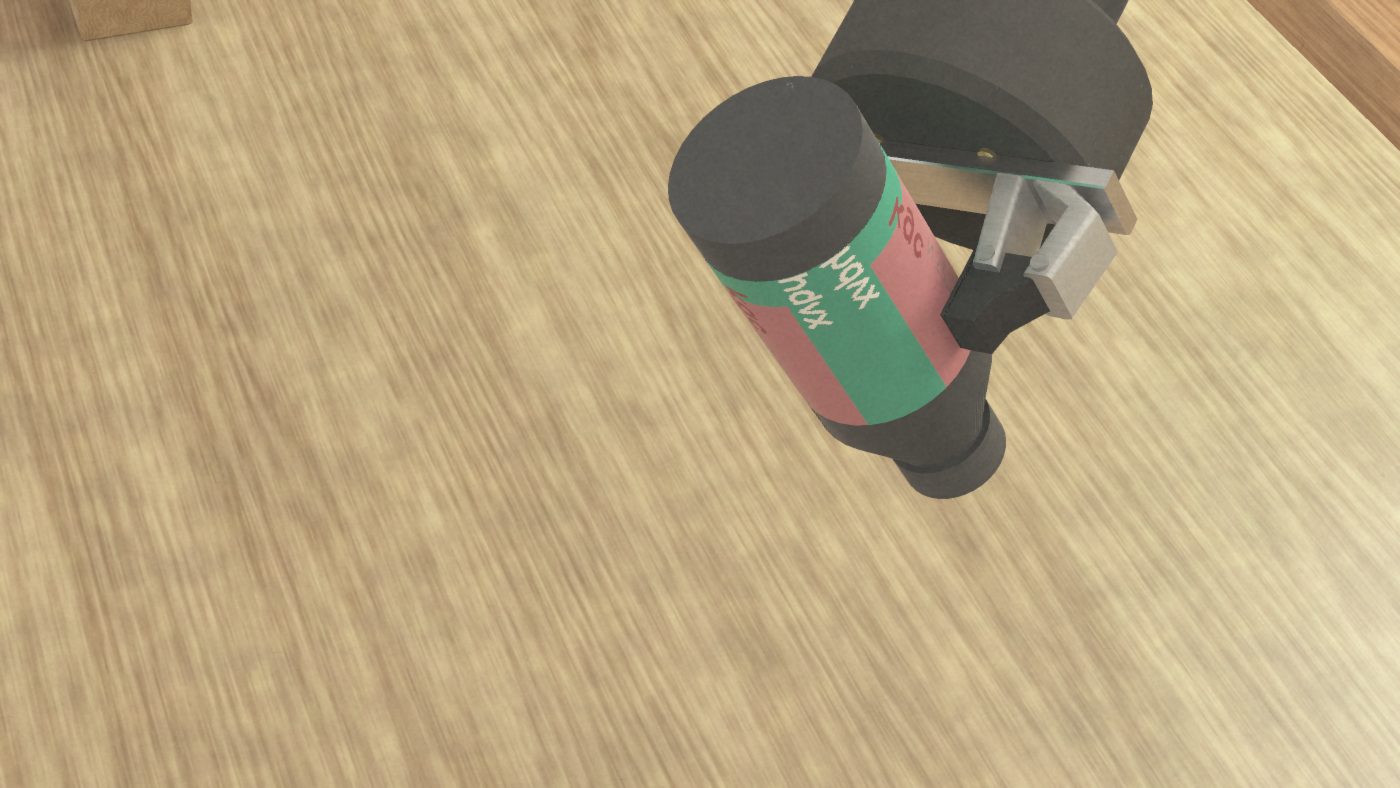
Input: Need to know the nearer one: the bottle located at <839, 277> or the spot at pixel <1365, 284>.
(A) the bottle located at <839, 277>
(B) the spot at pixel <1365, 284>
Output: (A)
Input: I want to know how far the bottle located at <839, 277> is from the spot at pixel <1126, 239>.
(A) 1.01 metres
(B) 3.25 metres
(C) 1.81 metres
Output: (C)
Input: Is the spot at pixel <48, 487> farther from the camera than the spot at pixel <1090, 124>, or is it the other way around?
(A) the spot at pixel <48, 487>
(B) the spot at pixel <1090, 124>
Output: (A)
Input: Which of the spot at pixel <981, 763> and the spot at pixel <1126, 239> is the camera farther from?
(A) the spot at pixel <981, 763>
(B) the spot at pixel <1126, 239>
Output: (B)
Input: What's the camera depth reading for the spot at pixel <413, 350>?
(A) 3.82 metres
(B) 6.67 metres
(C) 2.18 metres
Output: (C)
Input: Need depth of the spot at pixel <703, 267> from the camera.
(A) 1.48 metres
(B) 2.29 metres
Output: (B)
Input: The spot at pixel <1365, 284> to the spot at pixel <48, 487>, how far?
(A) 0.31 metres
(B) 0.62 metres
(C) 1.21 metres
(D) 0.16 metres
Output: (C)
